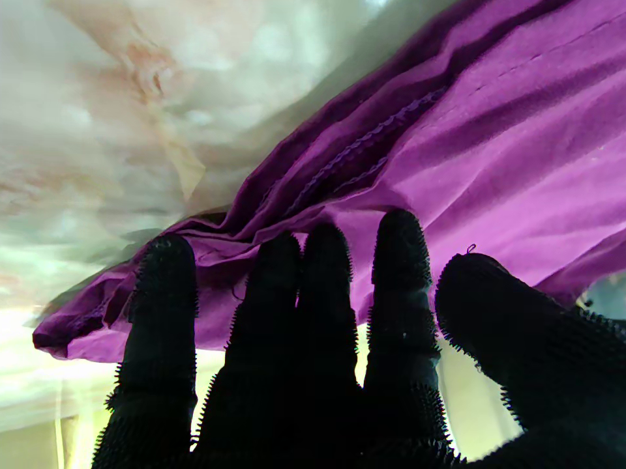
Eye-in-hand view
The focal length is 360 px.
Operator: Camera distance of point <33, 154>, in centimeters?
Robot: Approximately 7.8 centimeters
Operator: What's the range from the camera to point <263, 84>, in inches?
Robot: Approximately 3.1 inches
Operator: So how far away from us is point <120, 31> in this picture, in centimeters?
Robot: Approximately 6.1 centimeters
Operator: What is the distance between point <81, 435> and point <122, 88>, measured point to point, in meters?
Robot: Approximately 0.605 meters
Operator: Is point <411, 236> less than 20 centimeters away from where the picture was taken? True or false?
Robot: True
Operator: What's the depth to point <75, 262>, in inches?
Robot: Approximately 4.9 inches
